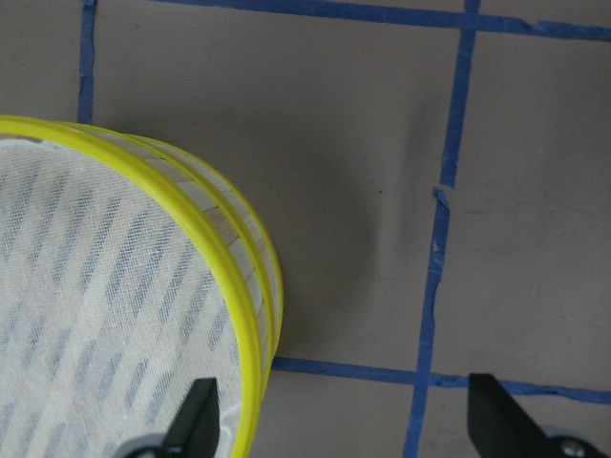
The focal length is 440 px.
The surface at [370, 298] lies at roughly 0.297 m from the camera.
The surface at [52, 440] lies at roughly 0.224 m from the camera.
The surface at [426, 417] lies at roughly 0.306 m from the camera.
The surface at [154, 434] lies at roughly 0.222 m from the camera.
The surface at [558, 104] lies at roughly 0.276 m from the camera.
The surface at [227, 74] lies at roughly 0.283 m from the camera.
